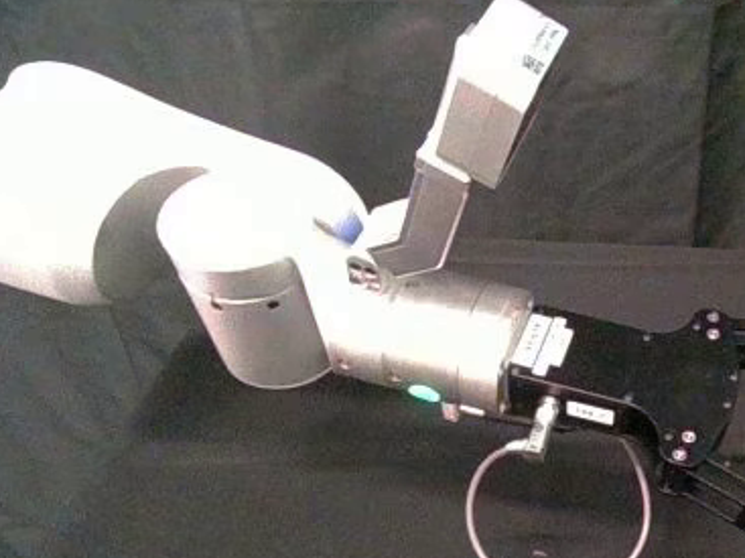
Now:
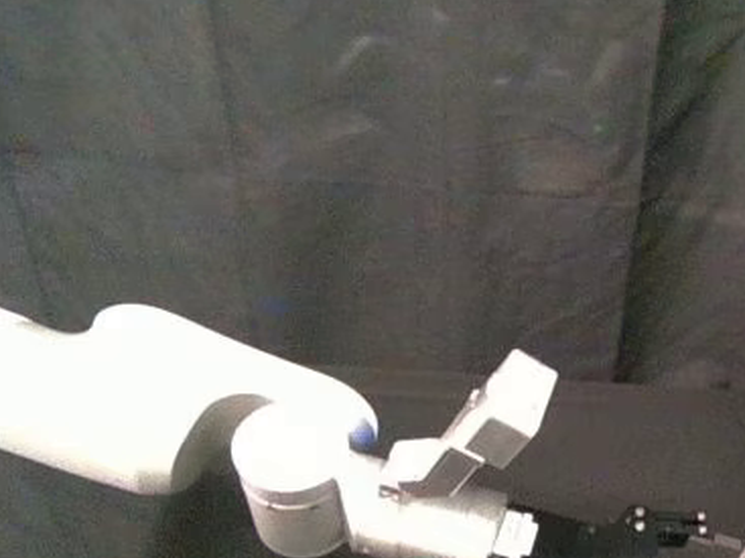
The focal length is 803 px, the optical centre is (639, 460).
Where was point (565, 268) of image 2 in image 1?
[628, 101]
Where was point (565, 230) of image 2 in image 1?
[626, 50]
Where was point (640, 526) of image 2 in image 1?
[714, 335]
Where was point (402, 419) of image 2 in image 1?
hidden
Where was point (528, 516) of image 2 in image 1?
[560, 320]
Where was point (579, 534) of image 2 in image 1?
[629, 342]
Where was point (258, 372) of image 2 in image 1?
[207, 144]
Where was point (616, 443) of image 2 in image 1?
[694, 306]
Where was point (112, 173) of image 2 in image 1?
[107, 9]
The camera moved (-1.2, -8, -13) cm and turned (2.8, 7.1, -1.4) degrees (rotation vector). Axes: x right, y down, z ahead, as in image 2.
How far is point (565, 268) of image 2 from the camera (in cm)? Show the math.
Match in image 1: (628, 101)
Lens distortion: small
Corrected for the turn = (628, 101) rotated by (-2.8, -7.1, 1.4) degrees = (537, 143)
Shift in y = 143 − 268 = -125 px
Pixels from centre = 143 − 460 = -317 px
Depth = (focal length × move down − pixels from centre × move ahead) ÷ shift = (803 × (-8) − (-317) × (-13)) ÷ (-125) = (-6424 − 4121) ÷ (-125) = -10545 ÷ (-125) = 84.4 cm
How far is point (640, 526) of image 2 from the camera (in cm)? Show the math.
Match in image 1: (714, 335)
Lens distortion: small
Corrected for the turn = (714, 335) rotated by (-2.8, -7.1, 1.4) degrees = (617, 376)
Shift in y = 376 − 526 = -150 px
Pixels from centre = 376 − 460 = -84 px
Depth = (focal length × move down − pixels from centre × move ahead) ÷ shift = (803 × (-8) − (-84) × (-13)) ÷ (-150) = (-6424 − 1092) ÷ (-150) = -7516 ÷ (-150) = 50.1 cm
